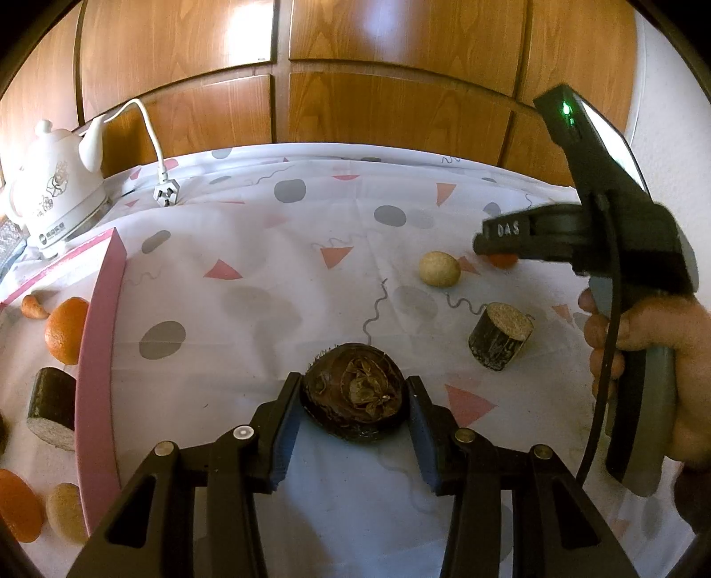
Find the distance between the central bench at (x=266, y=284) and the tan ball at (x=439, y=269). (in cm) 11.2
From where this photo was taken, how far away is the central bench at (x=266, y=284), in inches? 6.5
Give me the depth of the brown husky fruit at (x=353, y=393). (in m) 0.100
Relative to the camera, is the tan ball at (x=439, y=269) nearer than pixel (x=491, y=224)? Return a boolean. False
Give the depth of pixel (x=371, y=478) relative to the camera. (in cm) 9.2
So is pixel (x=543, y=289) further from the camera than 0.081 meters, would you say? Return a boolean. True
